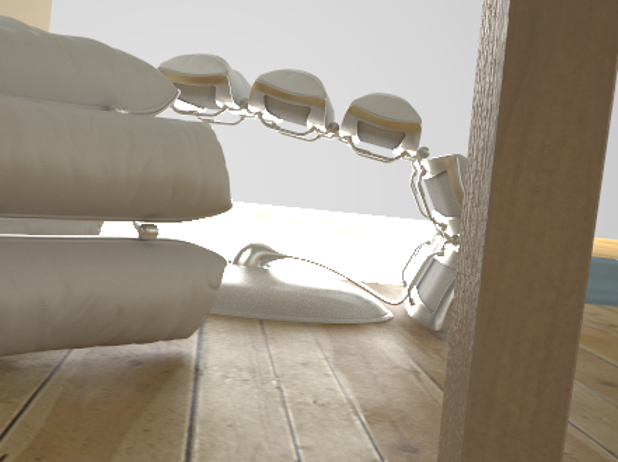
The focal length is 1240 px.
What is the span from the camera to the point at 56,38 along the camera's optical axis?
151 centimetres

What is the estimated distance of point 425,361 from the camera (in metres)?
1.78

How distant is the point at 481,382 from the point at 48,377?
3.37 ft

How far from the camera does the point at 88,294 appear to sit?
139cm

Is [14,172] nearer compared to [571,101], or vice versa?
[571,101]

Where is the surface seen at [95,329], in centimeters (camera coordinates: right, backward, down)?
(-25, -142, 11)

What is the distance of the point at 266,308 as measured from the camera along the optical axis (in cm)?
208

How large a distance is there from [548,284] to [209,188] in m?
1.21

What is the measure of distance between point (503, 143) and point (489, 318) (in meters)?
0.05

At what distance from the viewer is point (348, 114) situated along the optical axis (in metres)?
2.03

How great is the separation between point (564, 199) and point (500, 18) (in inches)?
2.2

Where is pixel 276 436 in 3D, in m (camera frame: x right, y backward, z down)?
(-0.03, -1.19, 0.19)

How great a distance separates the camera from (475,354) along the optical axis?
0.38 metres

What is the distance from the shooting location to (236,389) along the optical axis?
1.40 m

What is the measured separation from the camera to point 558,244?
373mm

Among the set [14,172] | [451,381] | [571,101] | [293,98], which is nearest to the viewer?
[571,101]

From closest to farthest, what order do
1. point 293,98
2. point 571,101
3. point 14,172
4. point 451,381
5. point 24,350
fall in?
point 571,101 < point 451,381 < point 14,172 < point 24,350 < point 293,98

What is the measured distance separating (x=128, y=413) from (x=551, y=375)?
87cm

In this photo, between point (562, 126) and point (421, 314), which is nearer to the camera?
point (562, 126)

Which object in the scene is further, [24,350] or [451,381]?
[24,350]

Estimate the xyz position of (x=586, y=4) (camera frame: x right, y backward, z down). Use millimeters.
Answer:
(79, -362, -65)

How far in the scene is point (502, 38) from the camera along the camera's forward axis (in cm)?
37

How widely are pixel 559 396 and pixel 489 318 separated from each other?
0.03m
